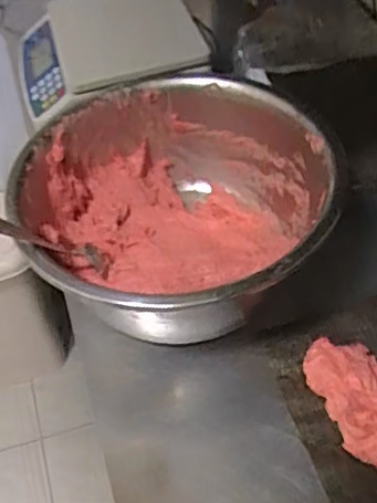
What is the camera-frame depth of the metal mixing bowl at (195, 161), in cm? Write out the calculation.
Edge pixels: (5, 208), (342, 208)
Actual span across the view ≈ 31.7 cm
Span in the image = 342 − 5 = 337 px
Focal length ≈ 650 px
Depth = focal length × actual span ÷ span in the image = 650 × 31.7 ÷ 337 = 61.1 cm
